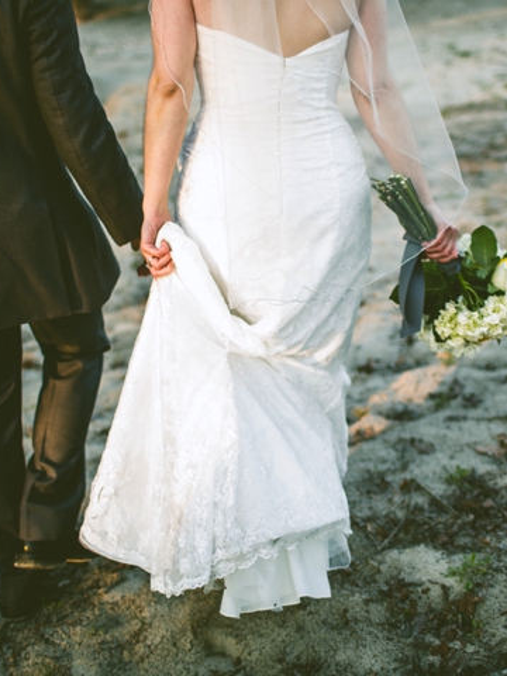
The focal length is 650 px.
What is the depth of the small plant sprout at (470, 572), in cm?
259.4
